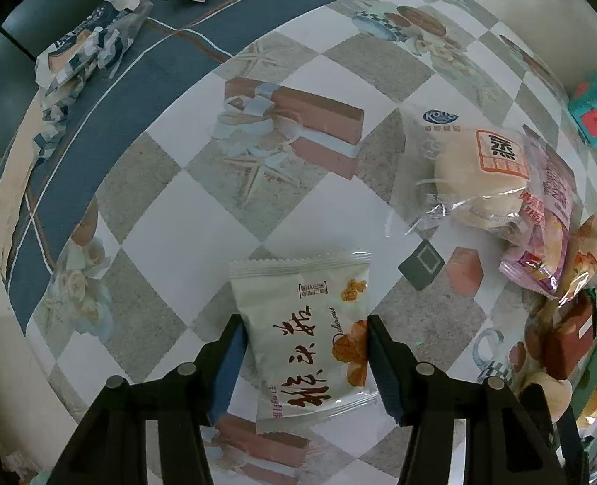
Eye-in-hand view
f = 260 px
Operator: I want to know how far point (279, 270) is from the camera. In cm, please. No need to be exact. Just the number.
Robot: 11
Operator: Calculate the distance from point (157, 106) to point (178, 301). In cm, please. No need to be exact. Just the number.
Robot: 13
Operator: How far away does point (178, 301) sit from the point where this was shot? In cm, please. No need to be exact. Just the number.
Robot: 13
